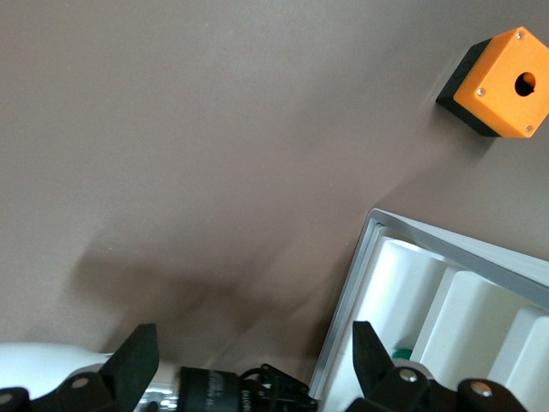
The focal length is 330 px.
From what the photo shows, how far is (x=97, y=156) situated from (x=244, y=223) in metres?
0.170

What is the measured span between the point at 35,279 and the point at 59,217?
79 mm

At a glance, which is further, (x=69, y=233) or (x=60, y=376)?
(x=69, y=233)

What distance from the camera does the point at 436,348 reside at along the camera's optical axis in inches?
9.67

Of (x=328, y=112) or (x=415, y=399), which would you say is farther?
(x=328, y=112)

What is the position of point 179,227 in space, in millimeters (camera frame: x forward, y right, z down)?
(370, -108, 23)

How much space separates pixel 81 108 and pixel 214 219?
175 mm

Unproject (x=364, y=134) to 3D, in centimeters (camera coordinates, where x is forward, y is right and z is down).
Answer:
(36.7, 9.7, -8.1)

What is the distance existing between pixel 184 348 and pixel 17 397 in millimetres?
329

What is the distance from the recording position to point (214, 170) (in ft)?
1.180

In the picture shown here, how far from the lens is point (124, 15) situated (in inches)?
12.53

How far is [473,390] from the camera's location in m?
0.094

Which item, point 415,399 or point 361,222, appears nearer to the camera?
point 415,399

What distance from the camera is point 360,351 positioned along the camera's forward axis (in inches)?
5.26

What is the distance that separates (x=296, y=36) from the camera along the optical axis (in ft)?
1.108

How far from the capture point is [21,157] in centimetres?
33.7

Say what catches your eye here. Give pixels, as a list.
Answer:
- drawer (480, 325)

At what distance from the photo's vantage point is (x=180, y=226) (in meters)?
0.369
